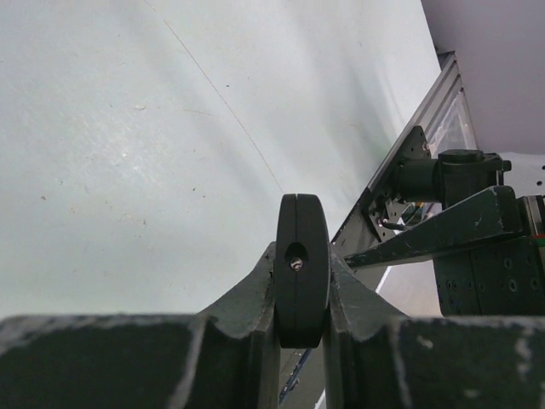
Question: The point at <213, 215> and the point at <353, 102>: which is further from the camera? Use a full sentence.
Answer: Ranking the point at <213, 215> and the point at <353, 102> by depth, the farther comes out as the point at <353, 102>.

Question: Which is the closer of the two, the remote control near <301, 256> or the point at <223, 67>? Use a full sentence.
Answer: Comparing the remote control near <301, 256> and the point at <223, 67>, the smaller distance from the camera belongs to the remote control near <301, 256>.

Question: What's the distance from my viewpoint to the point at <324, 27>? Use a full sentence.
Answer: The point at <324, 27> sits 41.8 cm from the camera.

Question: Say the depth of the point at <170, 122>. Use a full sentence.
Answer: The scene depth at the point at <170, 122> is 30.1 cm.

Question: From where the camera sits, does the point at <269, 133> lie nearer than the point at <18, 188>? Yes or no?
Answer: No

